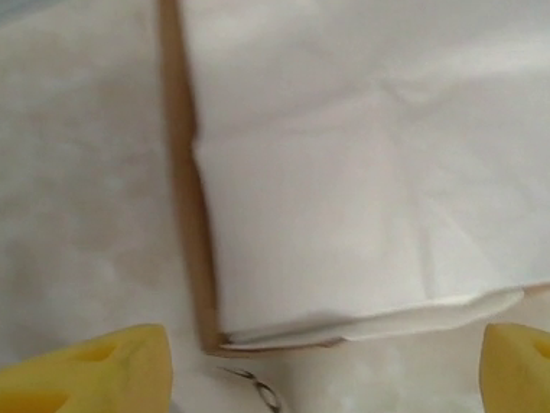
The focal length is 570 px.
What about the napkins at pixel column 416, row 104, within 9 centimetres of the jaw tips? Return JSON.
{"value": false}
